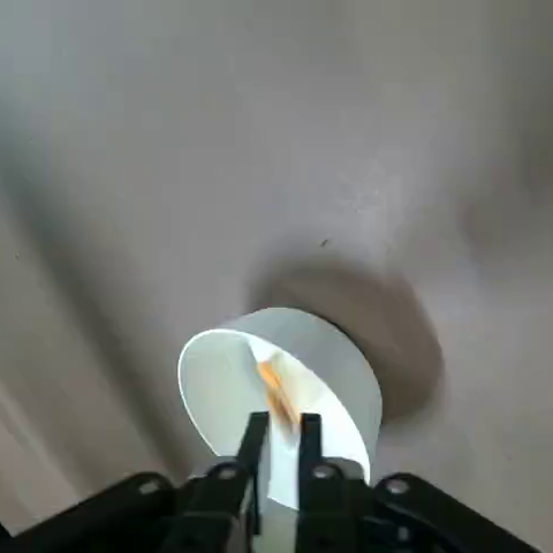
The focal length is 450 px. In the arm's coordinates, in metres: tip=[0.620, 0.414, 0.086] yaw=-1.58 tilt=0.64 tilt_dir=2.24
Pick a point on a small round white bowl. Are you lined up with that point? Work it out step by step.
Small round white bowl: pixel (336, 357)
Spot straight below the gripper: (378, 318)
Error right in the image ≈ -0.011 m
Error up in the image ≈ -0.012 m
Image right, in the arm's axes = (cos(yaw), sin(yaw)) = (cos(-1.58), sin(-1.58)) = (-0.009, -1.000)
Image up, in the arm's axes = (-sin(yaw), cos(yaw)) = (1.000, -0.009)
Move = error right × image right + error up × image up = -0.011 × (-0.009, -1.000) + (-0.012) × (1.000, -0.009) = (-0.012, 0.011) m
New position = tip + move = (0.620, 0.414) + (-0.012, 0.011) = (0.608, 0.425) m
Distance to move = √((-0.012)² + 0.011²) = 0.016 m
Lined up (within 0.02 m)? 0.016 < 0.02, so yes
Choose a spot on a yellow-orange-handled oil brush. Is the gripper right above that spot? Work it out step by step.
Yellow-orange-handled oil brush: pixel (275, 389)
Spot straight below the gripper: (378, 318)
Error right in the image ≈ -0.052 m
Error up in the image ≈ -0.056 m
Image right, in the arm's axes = (cos(yaw), sin(yaw)) = (cos(-1.58), sin(-1.58)) = (-0.009, -1.000)
Image up, in the arm's axes = (-sin(yaw), cos(yaw)) = (1.000, -0.009)
Move = error right × image right + error up × image up = -0.052 × (-0.009, -1.000) + (-0.056) × (1.000, -0.009) = (-0.056, 0.053) m
New position = tip + move = (0.620, 0.414) + (-0.056, 0.053) = (0.564, 0.467) m
Distance to move = √((-0.056)² + 0.053²) = 0.077 m
Lined up (within 0.02 m)? 0.077 ≥ 0.02, so no
